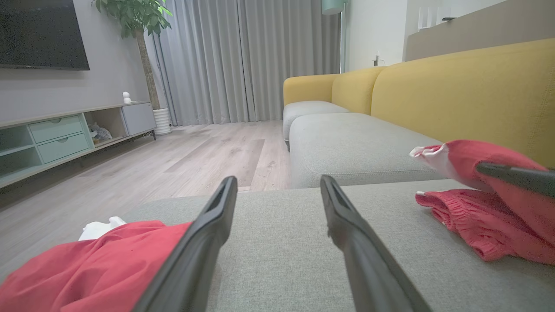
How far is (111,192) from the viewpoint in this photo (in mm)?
1354

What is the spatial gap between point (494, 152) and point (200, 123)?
3.90m

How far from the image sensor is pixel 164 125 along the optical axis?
3011 mm

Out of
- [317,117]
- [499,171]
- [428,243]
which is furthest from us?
[317,117]

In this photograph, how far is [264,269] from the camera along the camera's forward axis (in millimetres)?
242

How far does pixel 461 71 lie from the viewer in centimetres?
75.0

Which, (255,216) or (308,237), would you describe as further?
(255,216)

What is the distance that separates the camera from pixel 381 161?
62.5cm

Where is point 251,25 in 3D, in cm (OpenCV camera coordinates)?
(-40.3, -215.9, 322.6)

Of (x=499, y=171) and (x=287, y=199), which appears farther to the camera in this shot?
(x=287, y=199)

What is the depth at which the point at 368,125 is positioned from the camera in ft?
3.42

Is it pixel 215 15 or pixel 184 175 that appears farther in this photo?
pixel 215 15

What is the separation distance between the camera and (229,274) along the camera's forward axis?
241mm

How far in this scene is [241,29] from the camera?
3246 millimetres

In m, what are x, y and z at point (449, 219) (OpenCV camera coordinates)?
(0.225, 0.071, 0.270)

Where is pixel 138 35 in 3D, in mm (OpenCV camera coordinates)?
(-1801, -1677, 2647)

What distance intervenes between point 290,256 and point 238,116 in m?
3.62

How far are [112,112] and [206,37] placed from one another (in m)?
1.93

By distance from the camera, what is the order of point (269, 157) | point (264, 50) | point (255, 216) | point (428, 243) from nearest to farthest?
1. point (428, 243)
2. point (255, 216)
3. point (269, 157)
4. point (264, 50)

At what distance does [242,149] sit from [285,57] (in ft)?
6.83

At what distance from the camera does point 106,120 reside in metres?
2.20

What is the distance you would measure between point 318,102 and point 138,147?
2.15 meters

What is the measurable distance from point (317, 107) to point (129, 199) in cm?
161.1
